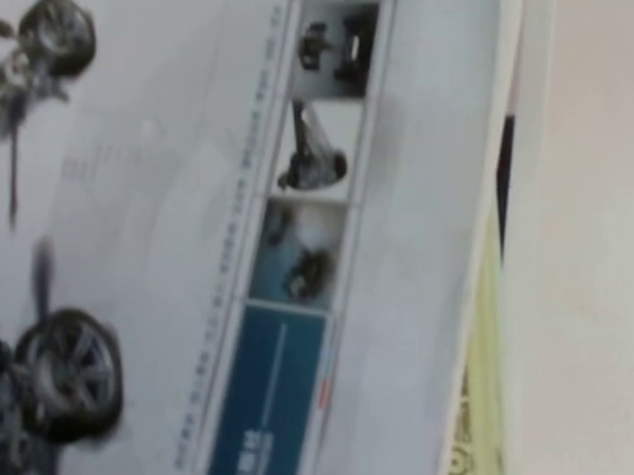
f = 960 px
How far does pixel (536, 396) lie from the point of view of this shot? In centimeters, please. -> 29.1 cm from the camera.
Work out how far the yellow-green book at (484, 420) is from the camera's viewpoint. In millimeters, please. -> Approximately 227 mm.
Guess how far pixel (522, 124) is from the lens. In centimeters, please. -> Pixel (522, 124) sits about 27.1 cm away.
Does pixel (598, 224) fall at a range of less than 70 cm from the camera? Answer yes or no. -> Yes
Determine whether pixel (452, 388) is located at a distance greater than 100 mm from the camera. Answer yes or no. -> Yes
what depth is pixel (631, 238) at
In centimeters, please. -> I'd say 29.7 cm.
